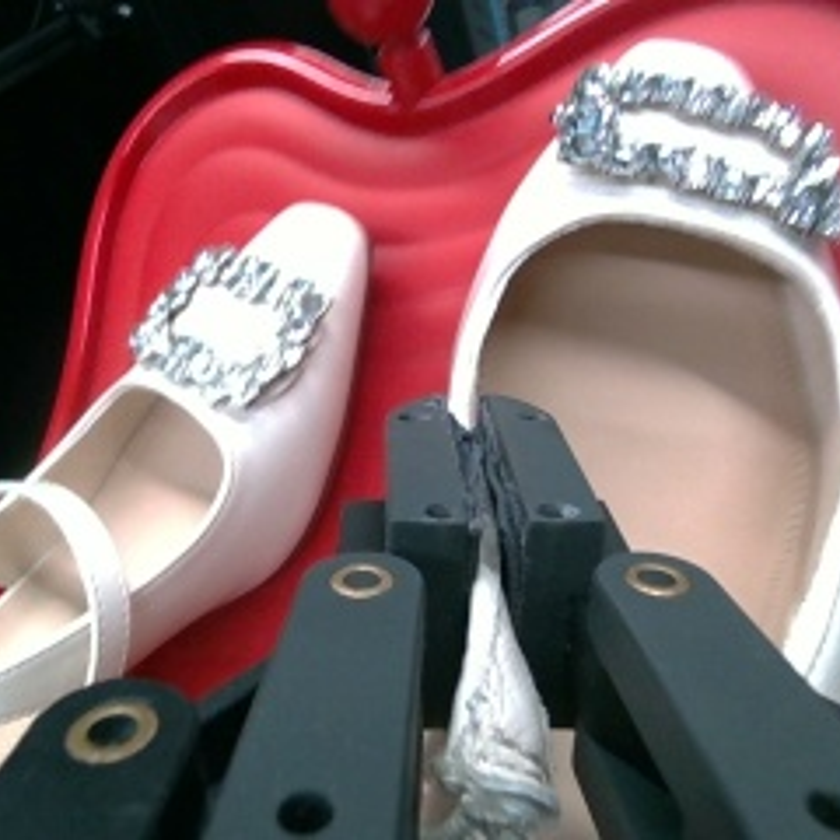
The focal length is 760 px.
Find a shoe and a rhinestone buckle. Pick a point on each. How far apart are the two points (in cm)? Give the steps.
Shoe: pixel (159, 516), depth ≈ 22.9 cm
Rhinestone buckle: pixel (229, 323), depth ≈ 20.3 cm
Gap across the image ≈ 6.1 cm
Depth gap = 22.9 − 20.3 = 2.6 cm
Distance = √(gap across the image² + depth gap²) = √(6.1² + 2.6²) = 6.6 cm
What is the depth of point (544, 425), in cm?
10.9
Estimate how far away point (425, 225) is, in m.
0.23
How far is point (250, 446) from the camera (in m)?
0.19
